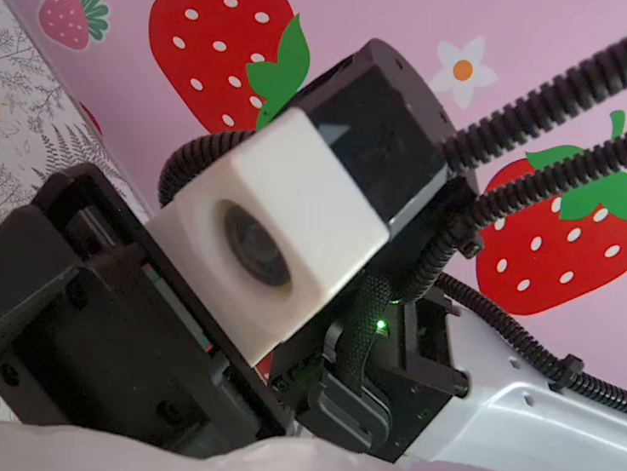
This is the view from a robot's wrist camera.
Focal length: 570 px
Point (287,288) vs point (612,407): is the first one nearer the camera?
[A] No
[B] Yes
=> B
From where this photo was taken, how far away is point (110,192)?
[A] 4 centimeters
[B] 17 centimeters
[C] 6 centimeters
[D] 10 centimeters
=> B
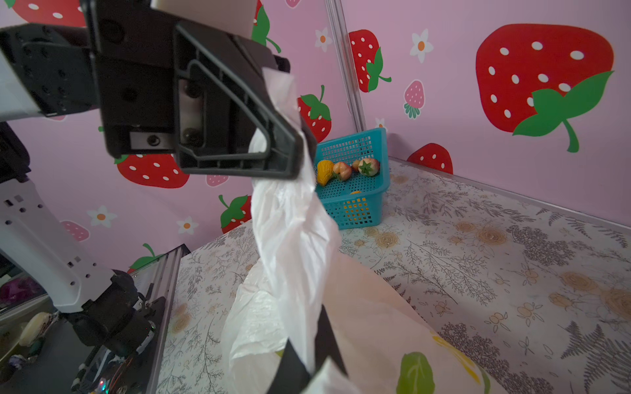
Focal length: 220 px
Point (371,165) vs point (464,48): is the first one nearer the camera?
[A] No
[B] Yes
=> A
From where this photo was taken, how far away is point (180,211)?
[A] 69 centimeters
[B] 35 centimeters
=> A
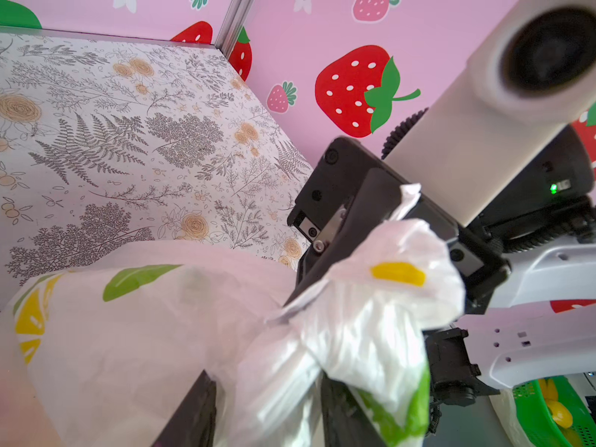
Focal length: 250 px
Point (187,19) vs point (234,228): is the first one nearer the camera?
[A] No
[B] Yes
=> A
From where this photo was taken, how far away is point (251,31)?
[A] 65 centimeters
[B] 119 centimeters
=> A
